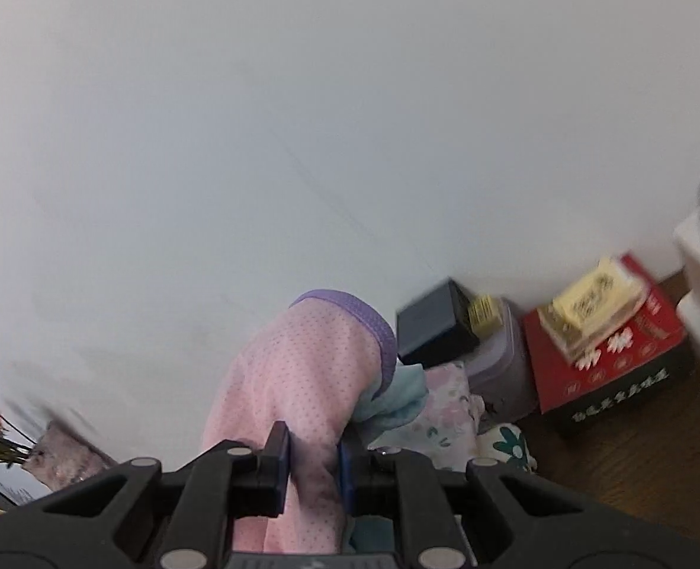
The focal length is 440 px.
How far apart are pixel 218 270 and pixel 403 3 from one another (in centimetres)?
27.6

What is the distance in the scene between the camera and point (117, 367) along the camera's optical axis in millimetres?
544

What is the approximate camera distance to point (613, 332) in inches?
10.19

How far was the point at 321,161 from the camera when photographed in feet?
1.01

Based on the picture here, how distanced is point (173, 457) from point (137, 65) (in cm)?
62.1

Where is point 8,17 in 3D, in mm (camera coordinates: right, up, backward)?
(-311, 267, -266)

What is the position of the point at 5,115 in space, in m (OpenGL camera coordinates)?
(-0.353, 0.190, -0.334)

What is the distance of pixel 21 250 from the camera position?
450mm

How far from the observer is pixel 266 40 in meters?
0.26

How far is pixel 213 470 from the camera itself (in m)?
0.08

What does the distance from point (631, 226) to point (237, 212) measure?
307mm

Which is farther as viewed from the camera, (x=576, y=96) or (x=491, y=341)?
(x=491, y=341)

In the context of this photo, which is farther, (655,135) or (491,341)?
(491,341)

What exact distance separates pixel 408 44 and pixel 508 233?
148 mm

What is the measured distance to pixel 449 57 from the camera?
24.5 centimetres

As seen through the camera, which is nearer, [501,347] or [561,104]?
[561,104]

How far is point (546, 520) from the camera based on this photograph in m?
0.06
